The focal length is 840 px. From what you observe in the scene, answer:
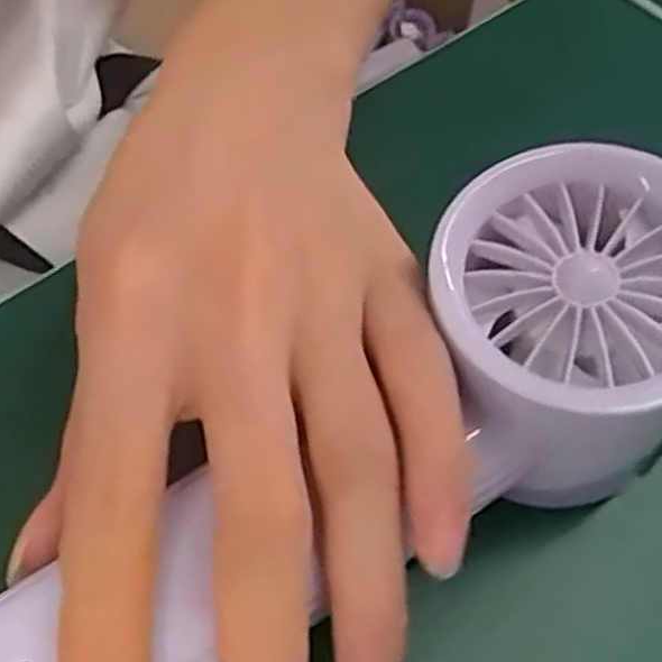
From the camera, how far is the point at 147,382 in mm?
160

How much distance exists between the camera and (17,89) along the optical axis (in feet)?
0.933

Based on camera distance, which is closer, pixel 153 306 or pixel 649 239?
pixel 153 306

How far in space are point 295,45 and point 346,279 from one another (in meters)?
0.087

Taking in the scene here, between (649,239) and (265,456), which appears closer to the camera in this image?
(265,456)

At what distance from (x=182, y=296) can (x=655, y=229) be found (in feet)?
0.334

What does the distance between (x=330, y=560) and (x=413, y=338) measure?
0.047 meters

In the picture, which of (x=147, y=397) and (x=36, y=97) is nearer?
(x=147, y=397)

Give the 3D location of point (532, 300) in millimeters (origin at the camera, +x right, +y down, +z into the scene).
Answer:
(42, -6, 177)

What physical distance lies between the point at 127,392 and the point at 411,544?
6.1 centimetres

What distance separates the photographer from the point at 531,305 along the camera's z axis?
0.580 feet

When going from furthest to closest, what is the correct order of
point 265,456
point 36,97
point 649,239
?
point 36,97 → point 649,239 → point 265,456

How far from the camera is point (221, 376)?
0.514 ft

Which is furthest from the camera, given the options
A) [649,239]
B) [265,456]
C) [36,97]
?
[36,97]

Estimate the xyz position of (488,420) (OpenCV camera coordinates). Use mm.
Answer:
(31, 18, 165)

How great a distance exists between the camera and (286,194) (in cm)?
19.0

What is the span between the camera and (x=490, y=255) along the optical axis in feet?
0.604

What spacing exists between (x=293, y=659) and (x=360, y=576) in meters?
0.020

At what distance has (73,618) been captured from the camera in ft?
0.480

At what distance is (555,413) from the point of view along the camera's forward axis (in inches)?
6.20

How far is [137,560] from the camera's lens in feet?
0.488

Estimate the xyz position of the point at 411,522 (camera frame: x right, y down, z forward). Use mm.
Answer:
(15, 36, 154)

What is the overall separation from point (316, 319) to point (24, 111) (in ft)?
0.570
